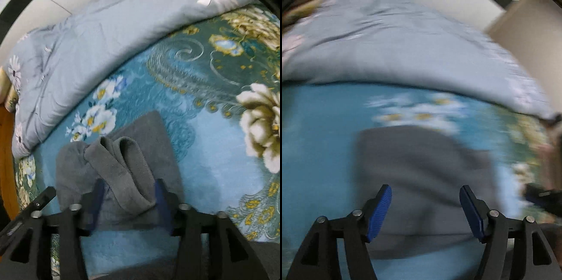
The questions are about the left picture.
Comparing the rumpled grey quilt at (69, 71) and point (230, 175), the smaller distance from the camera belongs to point (230, 175).
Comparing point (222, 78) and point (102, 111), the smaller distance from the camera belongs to point (222, 78).
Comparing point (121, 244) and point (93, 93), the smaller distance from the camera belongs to point (121, 244).
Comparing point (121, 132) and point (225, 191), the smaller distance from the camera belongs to point (225, 191).
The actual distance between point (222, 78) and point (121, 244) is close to 37.3 centimetres.
